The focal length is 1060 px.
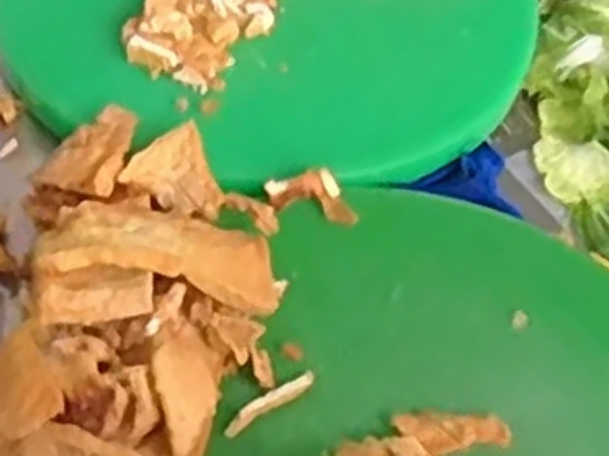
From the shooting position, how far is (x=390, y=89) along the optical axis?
75.0cm

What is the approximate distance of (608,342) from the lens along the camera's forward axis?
2.078 ft

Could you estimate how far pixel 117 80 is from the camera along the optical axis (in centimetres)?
71.0

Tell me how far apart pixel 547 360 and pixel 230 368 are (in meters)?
0.185

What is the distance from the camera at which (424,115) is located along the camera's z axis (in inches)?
29.19

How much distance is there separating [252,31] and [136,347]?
0.911 feet

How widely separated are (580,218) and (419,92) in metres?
1.173

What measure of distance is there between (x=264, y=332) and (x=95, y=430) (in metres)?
0.121

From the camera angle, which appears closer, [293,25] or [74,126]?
[74,126]

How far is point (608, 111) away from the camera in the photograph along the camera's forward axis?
196.1 cm

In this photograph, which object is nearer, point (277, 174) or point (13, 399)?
point (13, 399)

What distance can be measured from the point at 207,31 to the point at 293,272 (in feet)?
0.643

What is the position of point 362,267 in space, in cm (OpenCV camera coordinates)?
(3.5, 2.4, 65.2)

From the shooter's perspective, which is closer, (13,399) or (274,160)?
(13,399)

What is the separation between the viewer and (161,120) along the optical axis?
680 mm

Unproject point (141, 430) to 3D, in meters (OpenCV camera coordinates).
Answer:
(-0.082, 0.102, 0.535)

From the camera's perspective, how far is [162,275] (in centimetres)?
58.3

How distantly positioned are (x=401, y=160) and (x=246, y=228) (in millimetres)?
130

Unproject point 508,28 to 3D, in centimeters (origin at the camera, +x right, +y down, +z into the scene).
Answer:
(15.1, -14.9, 79.4)

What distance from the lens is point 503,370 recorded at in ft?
2.036

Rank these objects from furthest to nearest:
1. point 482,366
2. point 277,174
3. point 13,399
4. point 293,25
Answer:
point 293,25 → point 277,174 → point 482,366 → point 13,399

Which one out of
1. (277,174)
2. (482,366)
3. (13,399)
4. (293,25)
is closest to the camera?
(13,399)

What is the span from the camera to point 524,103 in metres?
1.996
